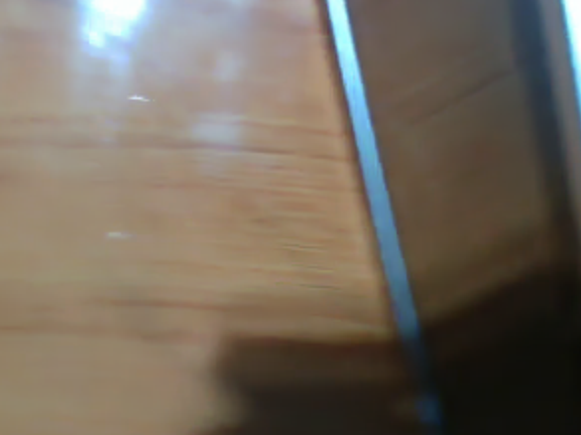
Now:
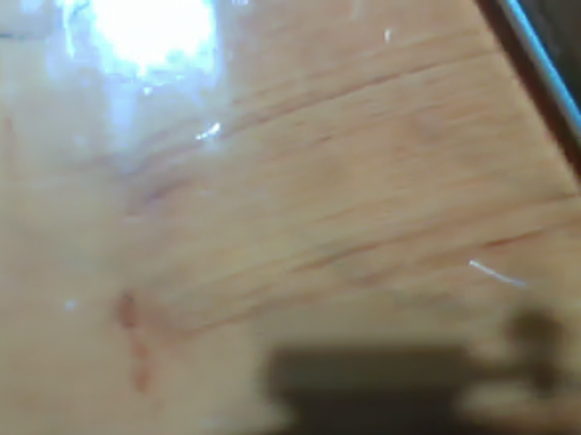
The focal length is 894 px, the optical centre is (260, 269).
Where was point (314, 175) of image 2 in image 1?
[133, 215]
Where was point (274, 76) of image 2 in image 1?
[125, 106]
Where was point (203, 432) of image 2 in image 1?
out of view
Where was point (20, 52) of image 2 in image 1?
out of view
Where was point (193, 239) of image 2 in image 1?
out of view
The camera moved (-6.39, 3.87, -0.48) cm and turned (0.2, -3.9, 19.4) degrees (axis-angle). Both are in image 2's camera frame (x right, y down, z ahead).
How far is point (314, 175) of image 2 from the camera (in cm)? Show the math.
In image 1: (133, 215)
Lens distortion: small
With the camera's turn undone = (133, 215) rotated by (-0.2, 3.9, -19.4) degrees = (183, 253)
Disparity in x = 183 - 314 = -131 px
Pixels from centre = 183 - 260 = -77 px
Depth = (focal length * move right - pixels from centre * move ahead) / disparity = (894 * (-6.39) - (-77) * (-0.48)) / (-131) = (-5712.66 - 36.96) / (-131) = -5749.62 / (-131) = 43.9 cm
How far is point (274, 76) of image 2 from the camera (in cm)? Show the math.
In image 1: (125, 106)
Lens distortion: small
With the camera's turn undone = (125, 106) rotated by (-0.2, 3.9, -19.4) degrees = (140, 154)
Disparity in x = 140 - 274 = -134 px
Pixels from centre = 140 - 260 = -120 px
Depth = (focal length * move right - pixels from centre * move ahead) / disparity = (894 * (-6.39) - (-120) * (-0.48)) / (-134) = (-5712.66 - 57.6) / (-134) = -5770.26 / (-134) = 43.1 cm
